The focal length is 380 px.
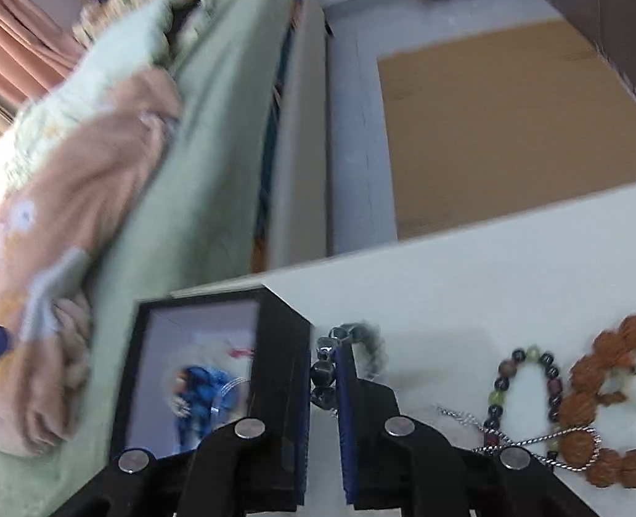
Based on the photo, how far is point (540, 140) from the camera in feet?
2.415

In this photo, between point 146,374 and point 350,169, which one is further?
point 350,169

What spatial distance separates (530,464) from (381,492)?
0.033 m

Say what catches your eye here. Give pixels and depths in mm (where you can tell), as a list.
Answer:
- multicoloured bead bracelet [524,390]
- box [283,390]: 94 mm
- table [505,304]: 194 mm
- dark beaded chain [357,337]

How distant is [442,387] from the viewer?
0.621ft

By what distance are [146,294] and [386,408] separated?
1.055ft

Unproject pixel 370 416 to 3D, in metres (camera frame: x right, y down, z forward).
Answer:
(0.013, 0.038, 0.085)

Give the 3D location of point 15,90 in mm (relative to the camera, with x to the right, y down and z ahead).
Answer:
(-1783, -985, 1533)

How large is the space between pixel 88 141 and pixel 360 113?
0.796 m

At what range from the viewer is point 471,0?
1.136 meters

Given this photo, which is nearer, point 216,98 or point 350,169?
point 216,98

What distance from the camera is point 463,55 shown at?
0.990 meters

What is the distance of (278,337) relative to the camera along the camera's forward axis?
20.5 cm

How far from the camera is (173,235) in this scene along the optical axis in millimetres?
386

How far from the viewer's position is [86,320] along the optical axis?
355mm

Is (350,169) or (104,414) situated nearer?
(104,414)

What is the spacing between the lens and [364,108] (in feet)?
3.475

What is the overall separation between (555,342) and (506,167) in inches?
27.22
